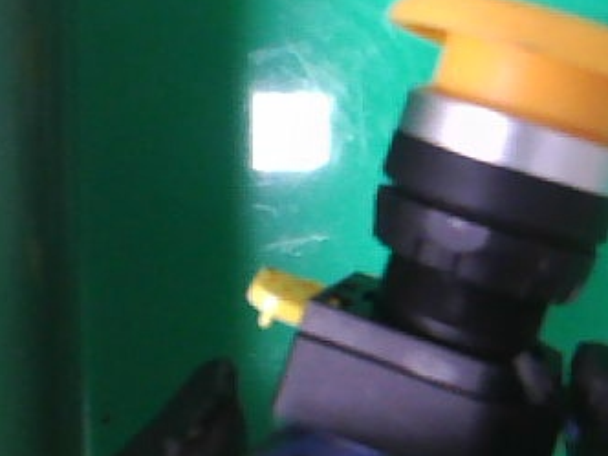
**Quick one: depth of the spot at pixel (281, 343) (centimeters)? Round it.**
About 17 cm

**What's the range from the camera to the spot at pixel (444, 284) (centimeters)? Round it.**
About 10 cm

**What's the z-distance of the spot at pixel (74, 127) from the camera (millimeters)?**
About 142 mm

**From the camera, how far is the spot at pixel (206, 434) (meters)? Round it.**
About 0.10 m

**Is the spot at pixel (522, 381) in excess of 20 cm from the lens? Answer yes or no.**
No

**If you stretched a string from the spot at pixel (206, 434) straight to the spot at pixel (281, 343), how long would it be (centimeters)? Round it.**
About 7 cm

